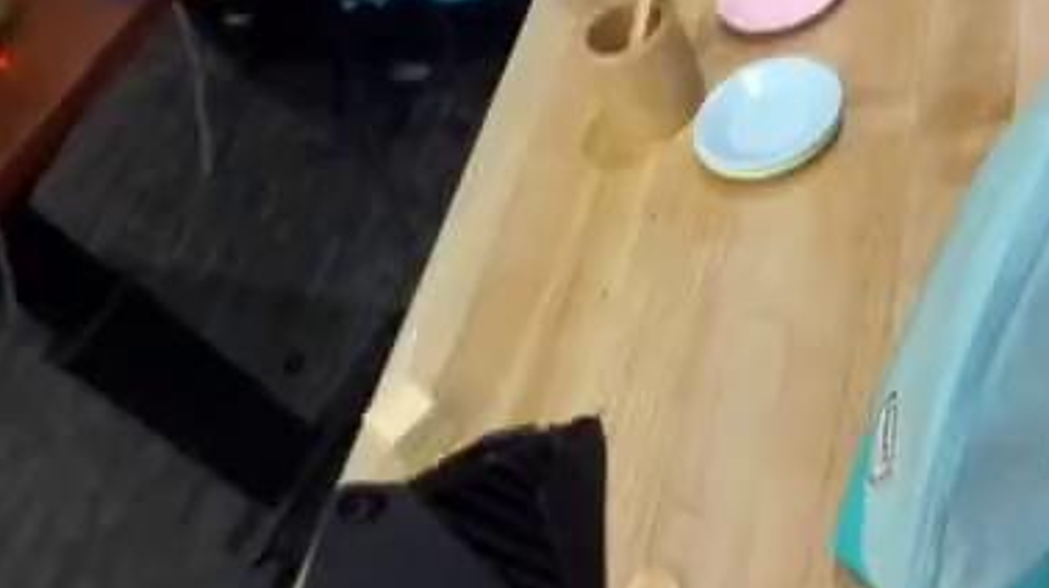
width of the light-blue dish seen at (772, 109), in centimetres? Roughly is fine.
8 cm
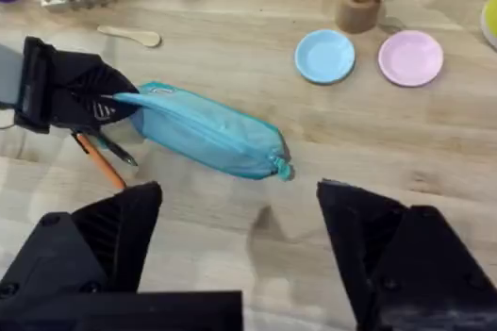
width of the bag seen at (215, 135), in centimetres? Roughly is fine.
8 cm
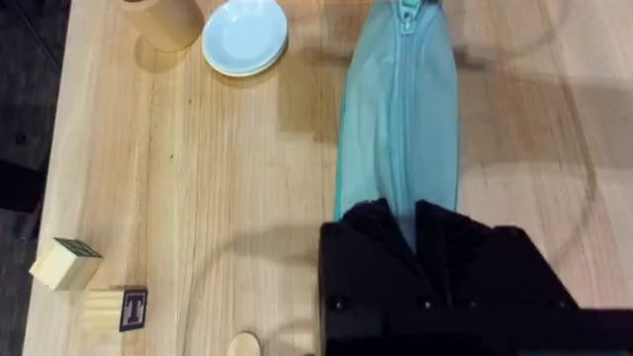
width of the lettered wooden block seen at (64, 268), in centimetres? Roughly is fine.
4 cm
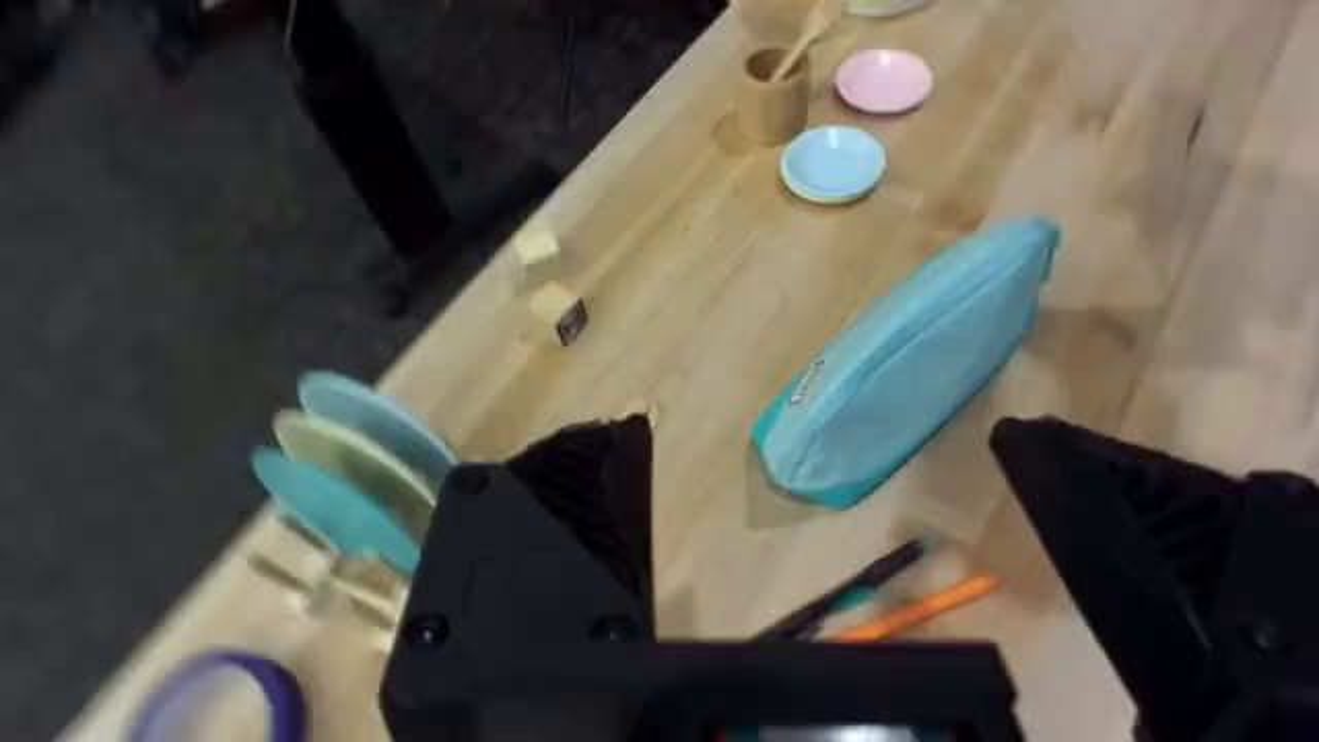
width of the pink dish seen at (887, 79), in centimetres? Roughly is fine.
8 cm
